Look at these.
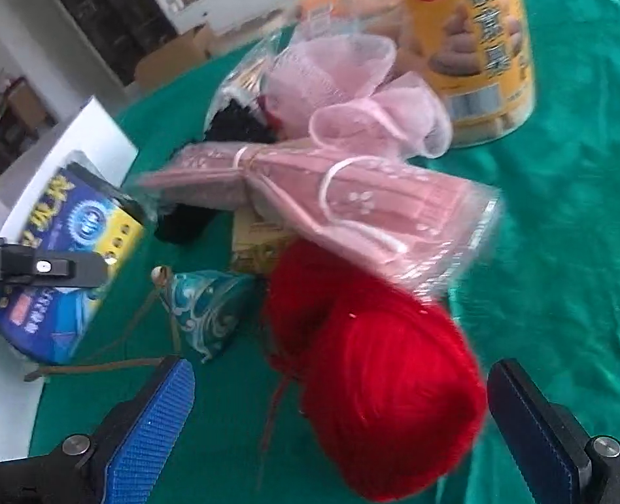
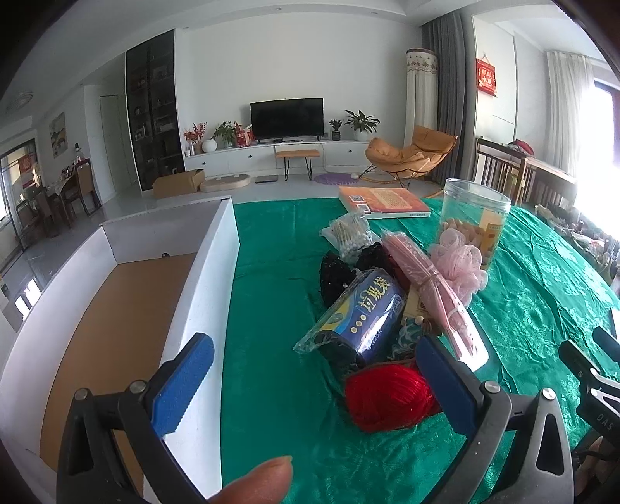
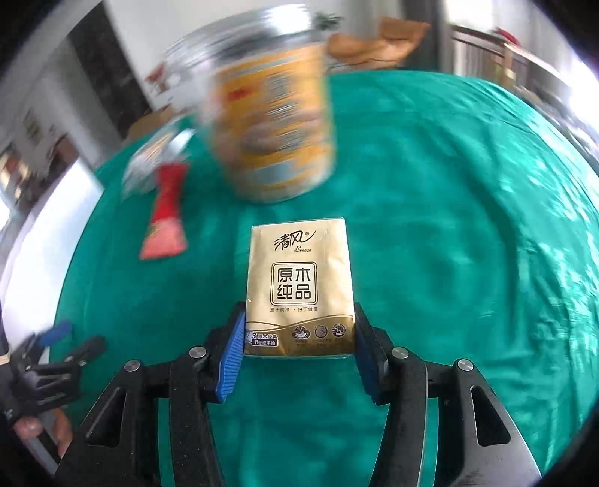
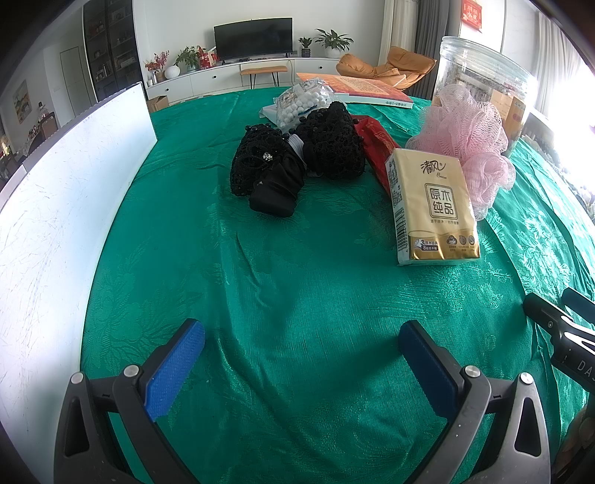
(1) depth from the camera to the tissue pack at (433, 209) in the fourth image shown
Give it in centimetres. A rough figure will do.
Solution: 13 cm
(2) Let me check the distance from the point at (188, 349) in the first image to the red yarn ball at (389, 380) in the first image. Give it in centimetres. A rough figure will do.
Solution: 15 cm
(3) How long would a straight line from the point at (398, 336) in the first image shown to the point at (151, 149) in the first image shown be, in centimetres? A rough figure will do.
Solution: 42 cm
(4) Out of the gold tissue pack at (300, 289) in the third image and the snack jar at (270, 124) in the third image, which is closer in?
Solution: The gold tissue pack
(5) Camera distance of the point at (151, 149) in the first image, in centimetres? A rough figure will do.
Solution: 44 cm
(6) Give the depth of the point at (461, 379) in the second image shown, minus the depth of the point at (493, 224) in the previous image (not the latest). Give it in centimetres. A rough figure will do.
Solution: -7 cm
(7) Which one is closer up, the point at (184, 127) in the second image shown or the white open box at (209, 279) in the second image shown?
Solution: The white open box at (209, 279) in the second image shown
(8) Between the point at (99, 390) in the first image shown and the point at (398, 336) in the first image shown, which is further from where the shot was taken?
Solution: The point at (99, 390) in the first image shown
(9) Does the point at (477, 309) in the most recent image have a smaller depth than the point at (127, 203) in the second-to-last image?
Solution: Yes
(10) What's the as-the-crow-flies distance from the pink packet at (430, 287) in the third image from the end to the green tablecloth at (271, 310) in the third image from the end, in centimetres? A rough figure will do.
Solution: 20 cm
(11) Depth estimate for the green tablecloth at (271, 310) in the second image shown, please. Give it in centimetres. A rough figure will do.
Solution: 30 cm
